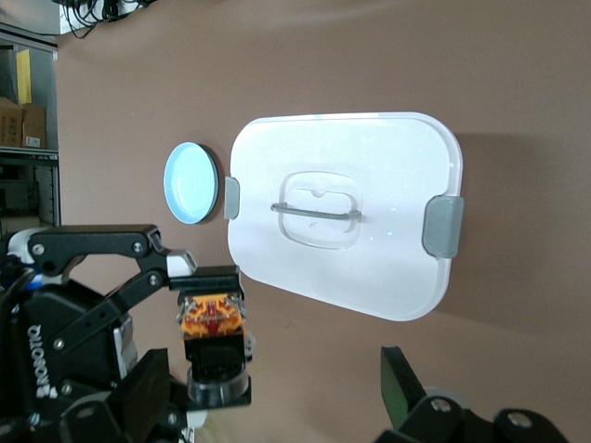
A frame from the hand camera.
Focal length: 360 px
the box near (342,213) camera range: 443 mm
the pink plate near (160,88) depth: not visible
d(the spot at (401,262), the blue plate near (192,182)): 570 mm
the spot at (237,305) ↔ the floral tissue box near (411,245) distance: floral tissue box not visible
